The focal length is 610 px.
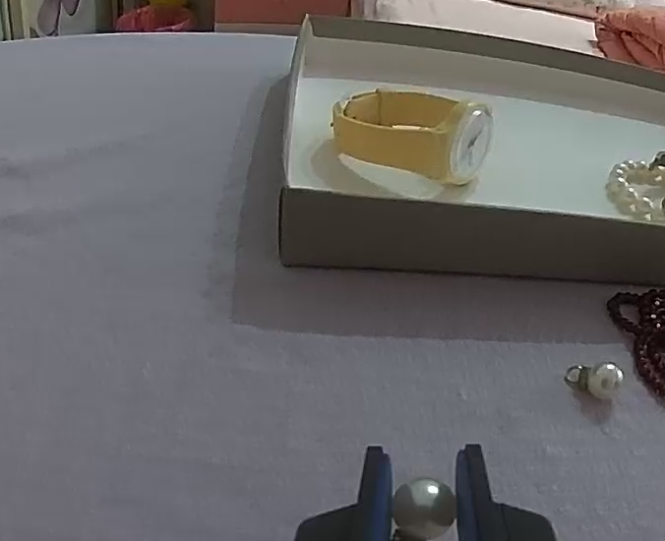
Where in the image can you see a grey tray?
(584, 257)

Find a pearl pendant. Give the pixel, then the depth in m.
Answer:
(422, 509), 0.111 m

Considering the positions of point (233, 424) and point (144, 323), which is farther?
point (144, 323)

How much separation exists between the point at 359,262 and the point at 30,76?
0.942 ft

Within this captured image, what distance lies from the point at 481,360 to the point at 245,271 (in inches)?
3.64

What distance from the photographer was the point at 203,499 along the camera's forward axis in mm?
156

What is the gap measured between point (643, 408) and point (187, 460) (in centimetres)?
15.3

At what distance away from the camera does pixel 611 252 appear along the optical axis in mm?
223

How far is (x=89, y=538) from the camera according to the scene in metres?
0.14

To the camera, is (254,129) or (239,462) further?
(254,129)

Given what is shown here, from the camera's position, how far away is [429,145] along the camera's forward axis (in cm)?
25.6

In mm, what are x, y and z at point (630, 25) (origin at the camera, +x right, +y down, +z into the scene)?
(725, -641, 1309)

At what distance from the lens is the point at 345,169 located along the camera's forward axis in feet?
0.93

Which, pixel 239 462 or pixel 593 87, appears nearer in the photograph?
pixel 239 462

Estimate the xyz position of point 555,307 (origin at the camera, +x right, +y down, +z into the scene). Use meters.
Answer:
(0.086, 0.014, 0.224)

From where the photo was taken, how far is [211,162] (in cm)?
28.3

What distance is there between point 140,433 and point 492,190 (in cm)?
19.5

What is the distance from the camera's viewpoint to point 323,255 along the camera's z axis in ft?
0.74

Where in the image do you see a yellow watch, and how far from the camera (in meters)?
[412, 134], 0.258 meters

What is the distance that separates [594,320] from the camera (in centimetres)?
22.0
